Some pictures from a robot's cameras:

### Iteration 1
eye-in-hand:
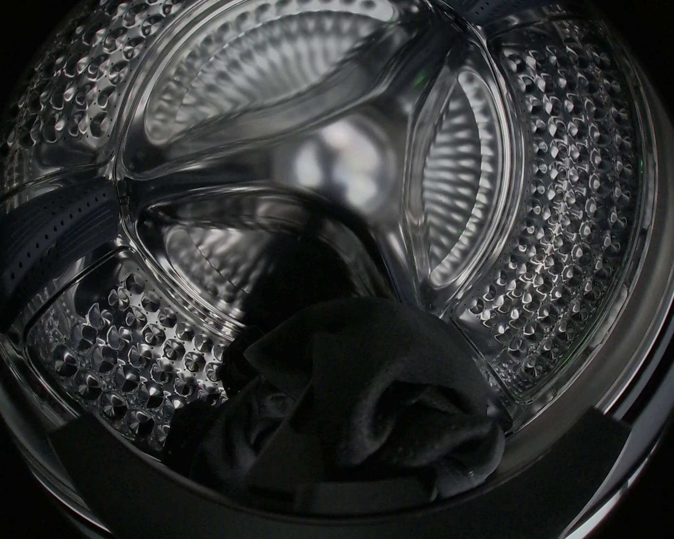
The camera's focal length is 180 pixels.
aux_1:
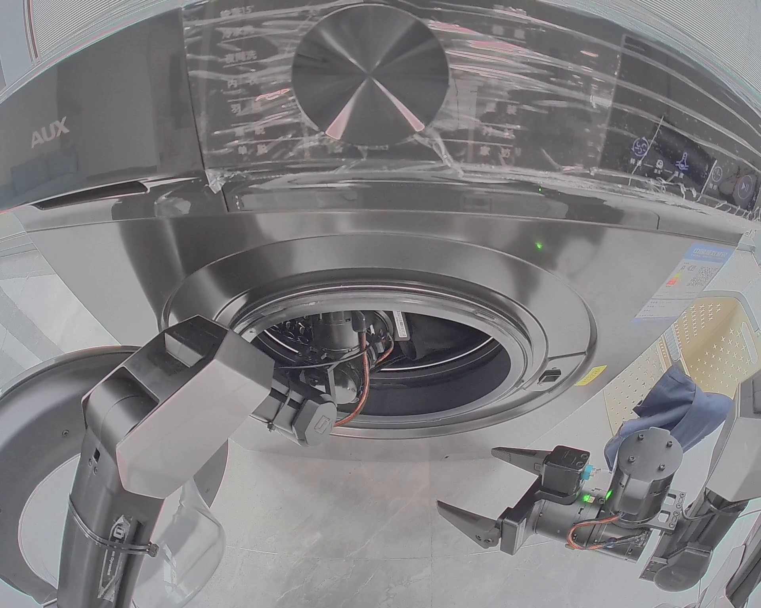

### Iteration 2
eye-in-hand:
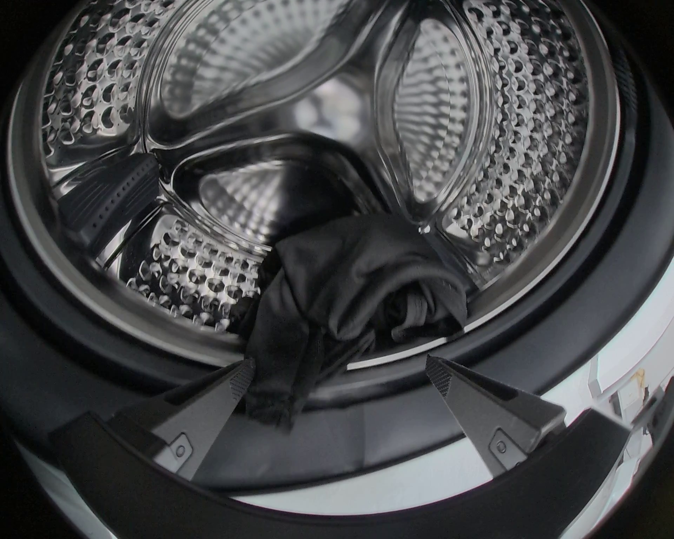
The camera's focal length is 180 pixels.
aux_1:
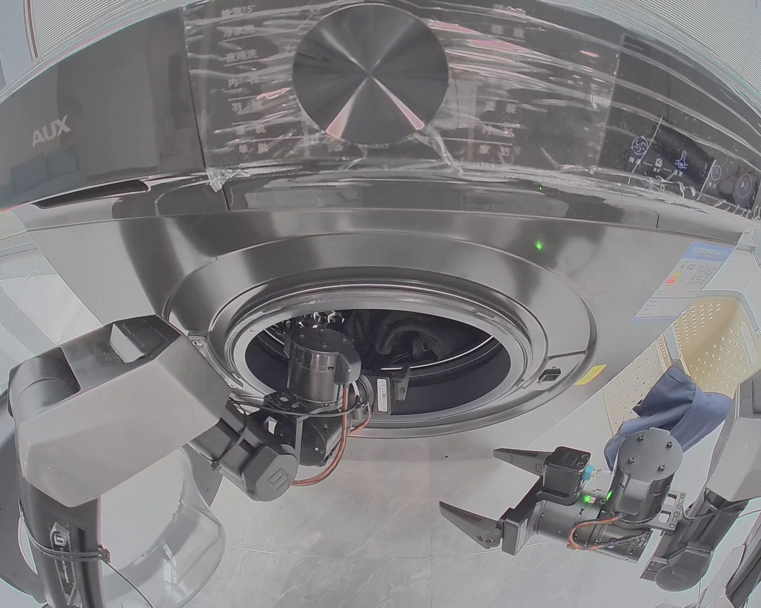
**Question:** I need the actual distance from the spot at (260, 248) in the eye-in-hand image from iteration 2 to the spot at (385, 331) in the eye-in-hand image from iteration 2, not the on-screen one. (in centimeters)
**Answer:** Straight line: 24cm.

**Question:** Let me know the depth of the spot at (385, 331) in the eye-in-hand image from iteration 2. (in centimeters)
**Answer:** I'd say 14cm.

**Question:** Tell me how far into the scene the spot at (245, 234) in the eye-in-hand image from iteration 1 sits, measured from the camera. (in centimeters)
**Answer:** It's roughly 17cm from the lens.

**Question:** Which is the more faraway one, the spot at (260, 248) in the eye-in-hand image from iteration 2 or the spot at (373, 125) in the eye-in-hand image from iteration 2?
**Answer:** Looks like the spot at (260, 248) in the eye-in-hand image from iteration 2.

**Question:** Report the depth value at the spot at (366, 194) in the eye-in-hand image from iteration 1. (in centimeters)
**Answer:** Roughly 15cm.

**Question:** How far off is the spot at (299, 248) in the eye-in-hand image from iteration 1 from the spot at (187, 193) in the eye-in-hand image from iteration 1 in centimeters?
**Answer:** About 12cm, straight-line.

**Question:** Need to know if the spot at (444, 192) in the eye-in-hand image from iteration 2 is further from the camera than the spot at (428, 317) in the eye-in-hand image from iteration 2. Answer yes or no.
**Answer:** Yes

